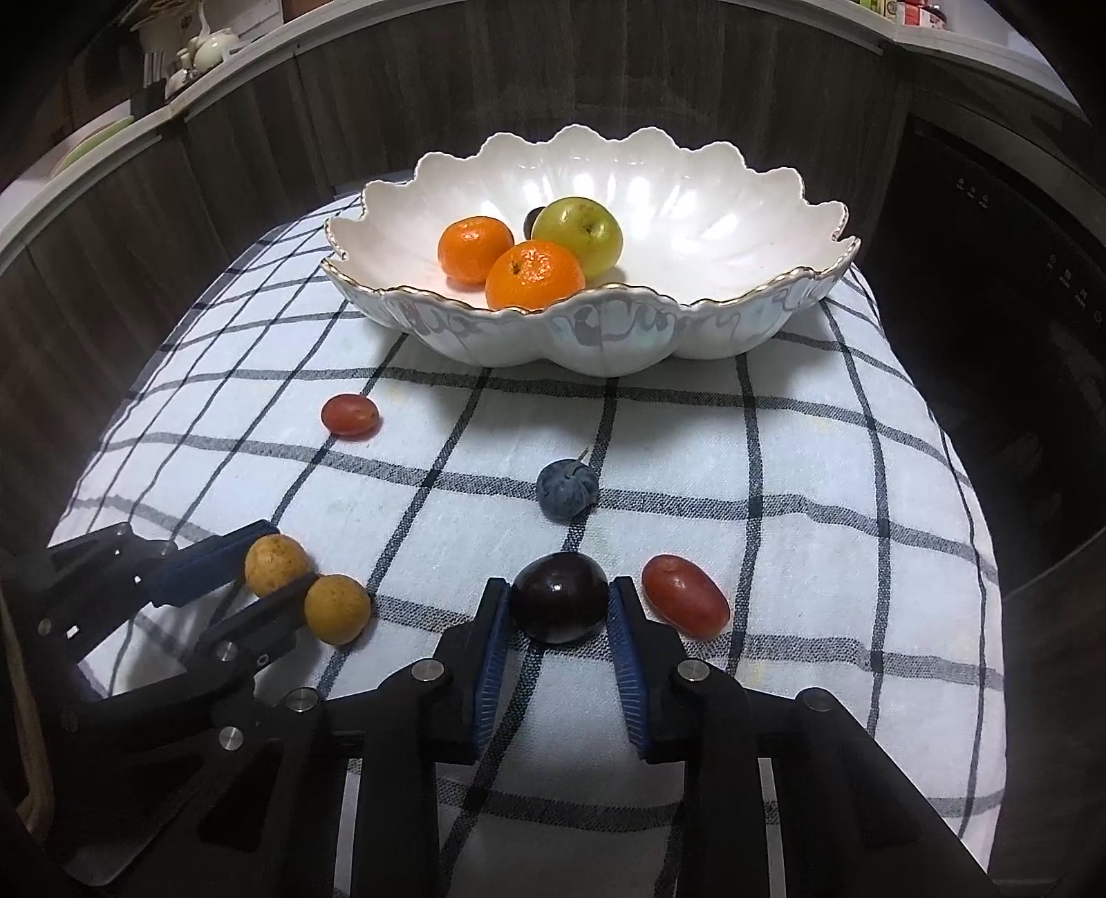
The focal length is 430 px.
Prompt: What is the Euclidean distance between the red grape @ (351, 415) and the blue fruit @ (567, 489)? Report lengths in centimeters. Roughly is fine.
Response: They're about 10 centimeters apart.

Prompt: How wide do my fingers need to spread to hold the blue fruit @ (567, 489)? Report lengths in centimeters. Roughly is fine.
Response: Close to 2 centimeters.

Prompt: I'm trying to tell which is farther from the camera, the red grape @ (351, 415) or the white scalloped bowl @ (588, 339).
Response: The red grape.

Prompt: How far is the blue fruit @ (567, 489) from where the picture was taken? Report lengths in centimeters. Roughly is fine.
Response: Depth: 14 centimeters.

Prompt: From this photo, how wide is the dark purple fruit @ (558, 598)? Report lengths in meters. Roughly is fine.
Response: Looks like 0.03 meters.

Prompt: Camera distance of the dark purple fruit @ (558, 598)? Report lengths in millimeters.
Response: Somewhere near 109 millimeters.

